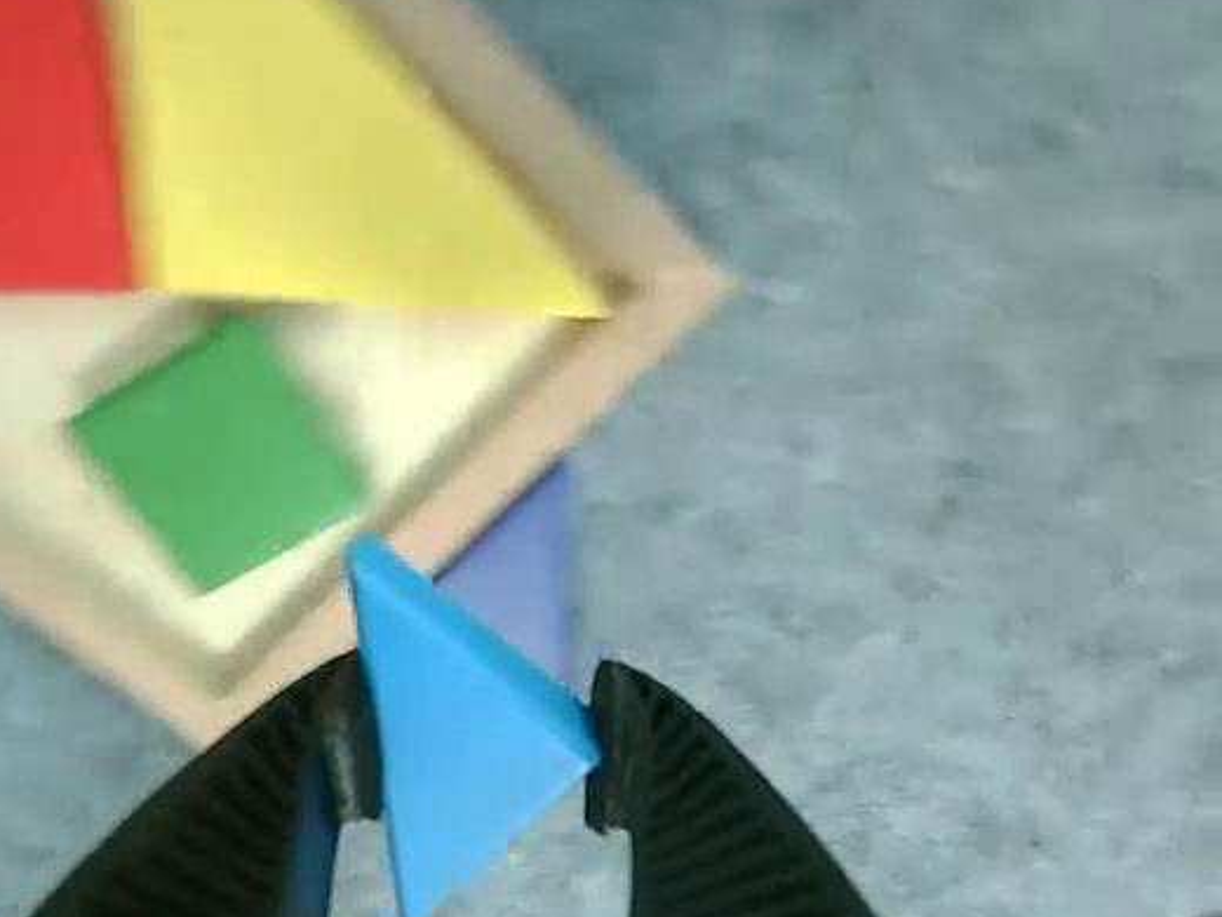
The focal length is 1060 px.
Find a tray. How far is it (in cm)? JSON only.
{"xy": [647, 330], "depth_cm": 16.1}
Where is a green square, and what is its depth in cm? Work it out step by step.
Position in the image: (217, 454)
Edges: (160, 363), (284, 548)
Size in pixels = √((284 - 160)² + (548 - 363)²) = 223 px
Actual size ≈ 3.5 cm
Distance = focal length · actual size / size in pixels = 1060 · 3.5 / 223 = 16.6 cm
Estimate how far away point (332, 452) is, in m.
0.167
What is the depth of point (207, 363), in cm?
16.1
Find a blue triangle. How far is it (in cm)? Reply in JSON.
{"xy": [450, 692], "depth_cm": 11.5}
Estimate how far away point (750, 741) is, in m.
0.197
